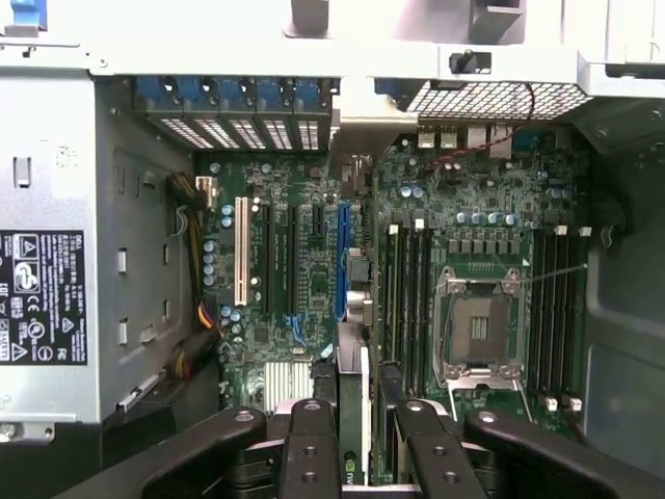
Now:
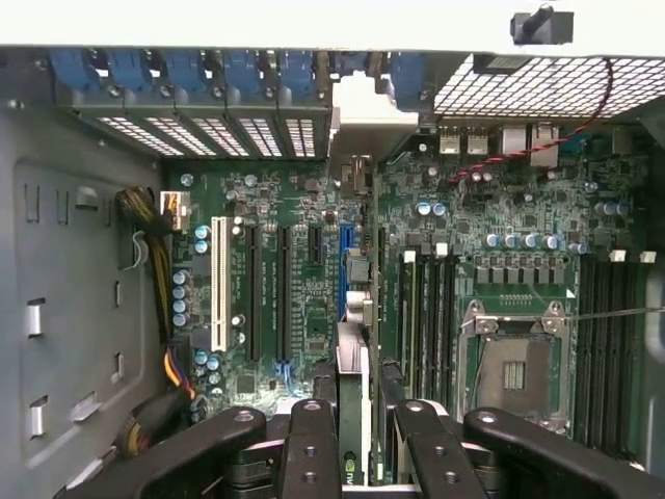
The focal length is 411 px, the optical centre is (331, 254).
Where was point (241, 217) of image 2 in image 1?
[259, 198]
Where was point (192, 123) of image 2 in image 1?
[228, 123]
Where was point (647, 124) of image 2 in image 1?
[578, 125]
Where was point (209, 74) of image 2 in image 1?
[244, 89]
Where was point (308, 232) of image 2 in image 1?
[312, 210]
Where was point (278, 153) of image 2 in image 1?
[290, 146]
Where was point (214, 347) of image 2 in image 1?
[237, 302]
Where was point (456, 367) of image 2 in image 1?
[432, 321]
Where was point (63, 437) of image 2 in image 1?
[136, 350]
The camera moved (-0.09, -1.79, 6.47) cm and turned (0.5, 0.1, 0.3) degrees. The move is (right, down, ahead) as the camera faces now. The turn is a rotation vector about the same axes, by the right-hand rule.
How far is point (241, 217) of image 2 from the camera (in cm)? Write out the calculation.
Same point in image 1: (259, 198)
Lens distortion: small
Corrected for the turn = (259, 198) rotated by (-0.5, -0.1, -0.3) degrees = (258, 202)
Shift in x = 258 - 241 = 17 px
Pixels from centre = 258 - 331 = -73 px
Depth = (focal length * move right - pixels from centre * move ahead) / shift = (411 * (-0.09) - (-73) * 6.47) / 17 = (-36.99 - (-472.31)) / 17 = 435.32 / 17 = 25.6 cm
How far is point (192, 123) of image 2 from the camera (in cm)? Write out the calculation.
Same point in image 1: (228, 123)
Lens distortion: small
Corrected for the turn = (228, 123) rotated by (-0.5, -0.1, -0.3) degrees = (227, 127)
Shift in x = 227 - 192 = 35 px
Pixels from centre = 227 - 331 = -104 px
Depth = (focal length * move right - pixels from centre * move ahead) / shift = (411 * (-0.09) - (-104) * 6.47) / 35 = (-36.99 - (-672.88)) / 35 = 635.89 / 35 = 18.2 cm
